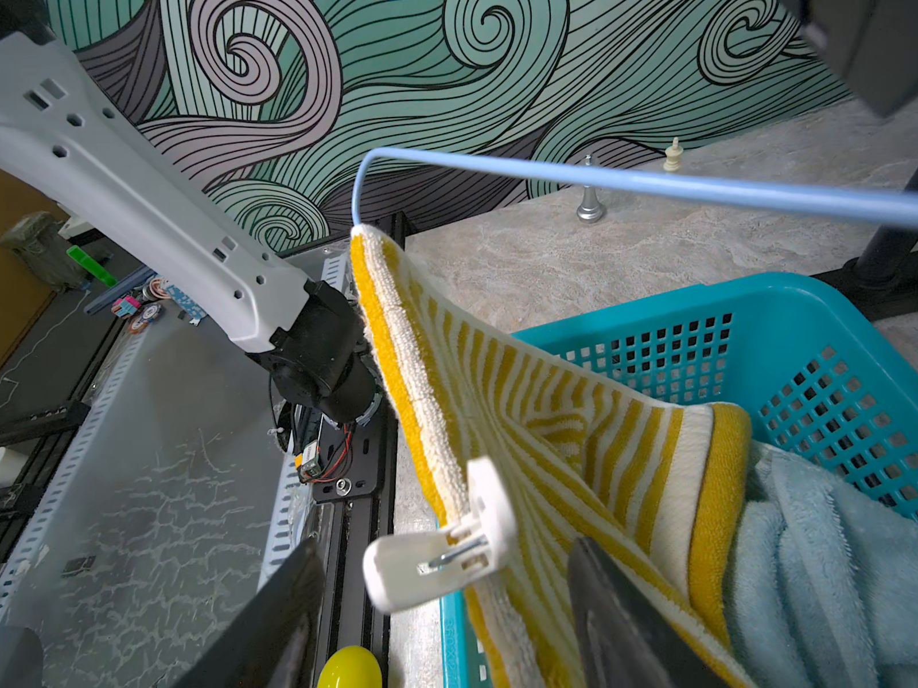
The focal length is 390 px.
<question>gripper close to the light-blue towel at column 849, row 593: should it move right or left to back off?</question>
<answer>Left.</answer>
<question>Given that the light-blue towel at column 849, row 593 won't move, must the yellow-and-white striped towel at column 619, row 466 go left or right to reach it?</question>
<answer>Right.</answer>
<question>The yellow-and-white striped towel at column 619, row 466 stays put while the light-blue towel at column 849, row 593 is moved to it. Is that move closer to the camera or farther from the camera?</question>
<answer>Farther.</answer>
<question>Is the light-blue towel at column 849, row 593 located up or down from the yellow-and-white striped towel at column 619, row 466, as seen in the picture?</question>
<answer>Down.</answer>
